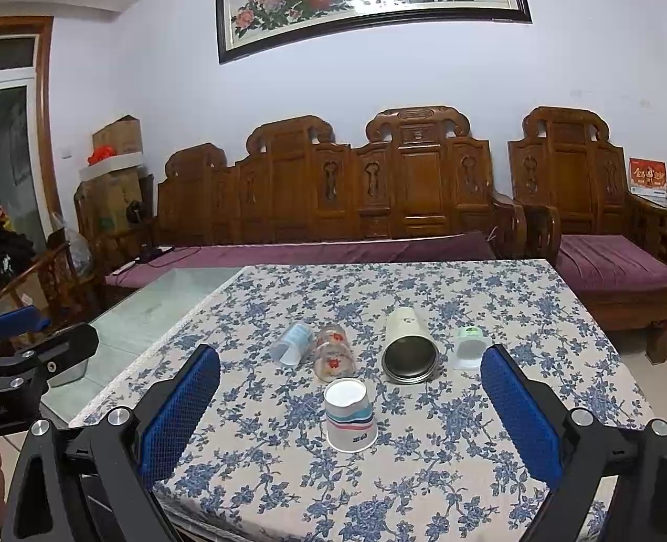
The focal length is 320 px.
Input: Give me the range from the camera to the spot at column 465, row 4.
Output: Around 1.134 metres.
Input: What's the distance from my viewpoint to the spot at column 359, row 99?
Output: Around 1.509 metres.
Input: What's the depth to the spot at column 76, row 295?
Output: Around 1.200 metres.
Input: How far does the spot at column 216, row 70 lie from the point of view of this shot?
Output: Around 1.652 metres.
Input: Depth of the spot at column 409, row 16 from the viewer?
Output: Around 1.252 metres.
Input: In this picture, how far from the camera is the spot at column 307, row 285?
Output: Around 0.905 metres.
